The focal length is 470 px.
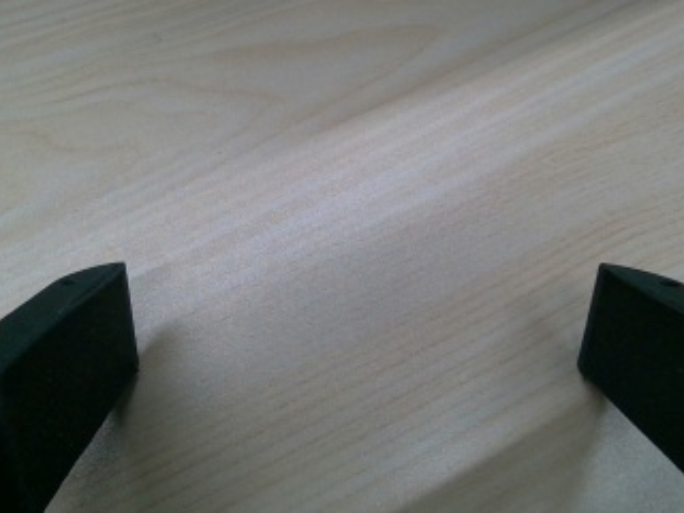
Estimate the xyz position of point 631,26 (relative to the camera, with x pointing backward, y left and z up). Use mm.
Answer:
(-204, -123, 98)

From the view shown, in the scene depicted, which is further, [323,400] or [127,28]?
[127,28]

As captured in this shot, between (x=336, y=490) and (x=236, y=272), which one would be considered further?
(x=236, y=272)

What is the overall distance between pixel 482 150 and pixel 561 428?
0.309 ft

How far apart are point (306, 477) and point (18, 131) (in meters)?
0.157

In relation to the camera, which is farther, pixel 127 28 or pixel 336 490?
pixel 127 28

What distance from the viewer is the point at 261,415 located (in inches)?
4.82

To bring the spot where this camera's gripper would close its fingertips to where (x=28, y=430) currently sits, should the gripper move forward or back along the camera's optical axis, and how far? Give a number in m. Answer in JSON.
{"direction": "back", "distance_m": 0.051}

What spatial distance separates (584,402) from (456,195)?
0.238 ft

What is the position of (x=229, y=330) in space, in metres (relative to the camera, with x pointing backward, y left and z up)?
(-0.133, 0.033, -0.021)

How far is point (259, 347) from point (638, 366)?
0.089 meters

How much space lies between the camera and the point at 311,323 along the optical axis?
0.135m

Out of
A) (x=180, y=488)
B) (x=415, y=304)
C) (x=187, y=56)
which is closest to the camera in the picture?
(x=180, y=488)

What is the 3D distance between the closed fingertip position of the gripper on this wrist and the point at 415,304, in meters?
0.033

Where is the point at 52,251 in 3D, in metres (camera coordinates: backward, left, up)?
(-0.141, 0.092, 0.002)

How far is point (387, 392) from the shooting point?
127 millimetres

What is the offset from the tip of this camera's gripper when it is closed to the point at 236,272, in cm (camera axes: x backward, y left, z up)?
(-2.8, 3.5, 0.3)

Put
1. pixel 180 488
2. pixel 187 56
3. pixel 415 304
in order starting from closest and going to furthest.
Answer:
pixel 180 488
pixel 415 304
pixel 187 56

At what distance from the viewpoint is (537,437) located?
124mm

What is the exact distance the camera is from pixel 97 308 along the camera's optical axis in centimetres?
8.0

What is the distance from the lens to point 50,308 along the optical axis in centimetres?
7.2

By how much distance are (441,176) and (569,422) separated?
84mm

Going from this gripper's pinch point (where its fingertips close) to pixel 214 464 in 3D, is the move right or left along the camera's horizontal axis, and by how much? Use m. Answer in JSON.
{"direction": "left", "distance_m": 0.035}

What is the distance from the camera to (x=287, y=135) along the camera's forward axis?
6.60 inches

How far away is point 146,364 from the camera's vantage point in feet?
0.416

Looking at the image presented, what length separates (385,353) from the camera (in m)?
0.132

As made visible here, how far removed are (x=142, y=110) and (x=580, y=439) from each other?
7.01 inches
